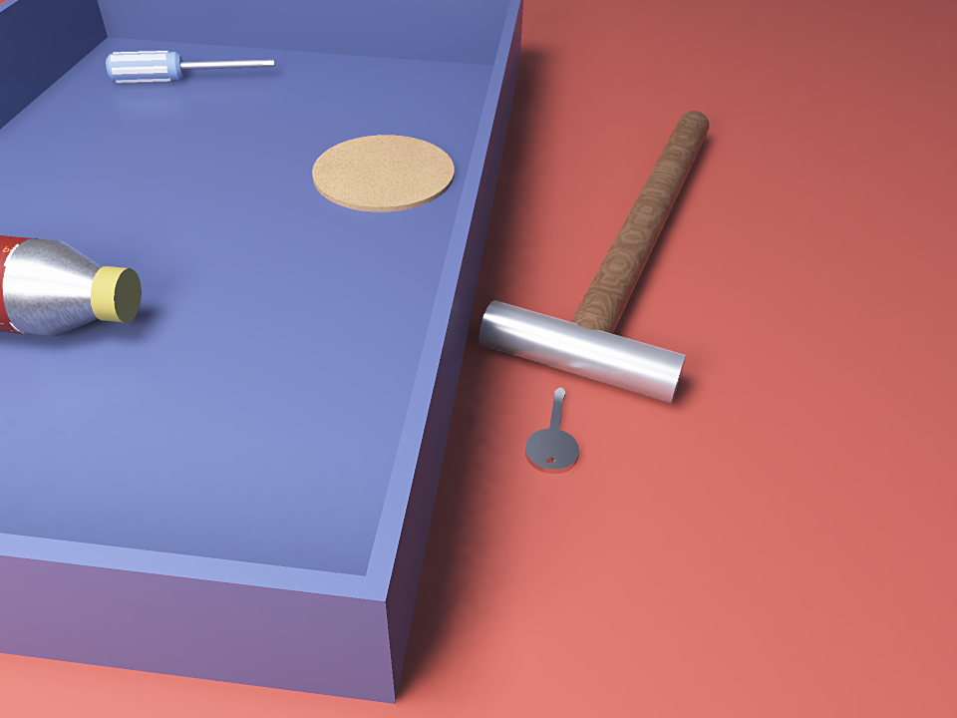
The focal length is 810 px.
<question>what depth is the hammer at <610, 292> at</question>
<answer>Roughly 468 mm.</answer>
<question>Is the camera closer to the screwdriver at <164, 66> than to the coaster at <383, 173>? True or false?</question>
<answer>False.</answer>
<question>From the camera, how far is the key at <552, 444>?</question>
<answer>Roughly 411 mm.</answer>
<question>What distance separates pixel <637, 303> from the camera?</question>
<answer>Roughly 502 mm.</answer>
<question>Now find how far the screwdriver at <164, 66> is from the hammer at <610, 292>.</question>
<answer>Roughly 457 mm.</answer>
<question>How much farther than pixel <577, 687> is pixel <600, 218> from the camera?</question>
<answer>Roughly 248 mm.</answer>
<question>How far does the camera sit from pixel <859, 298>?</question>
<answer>Roughly 511 mm.</answer>
